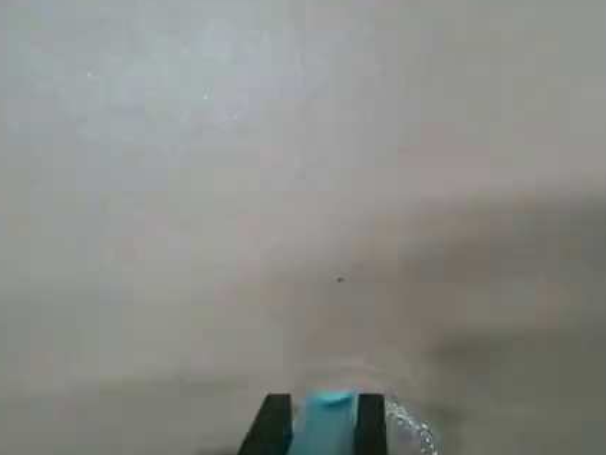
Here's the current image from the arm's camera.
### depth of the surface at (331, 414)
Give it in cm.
17 cm.

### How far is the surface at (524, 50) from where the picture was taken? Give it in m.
0.22 m.

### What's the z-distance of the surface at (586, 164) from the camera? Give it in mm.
224 mm.

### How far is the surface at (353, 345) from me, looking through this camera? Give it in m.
0.25 m.

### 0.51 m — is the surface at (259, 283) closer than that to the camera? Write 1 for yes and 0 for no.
1

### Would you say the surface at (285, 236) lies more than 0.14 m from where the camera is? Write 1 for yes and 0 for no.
1

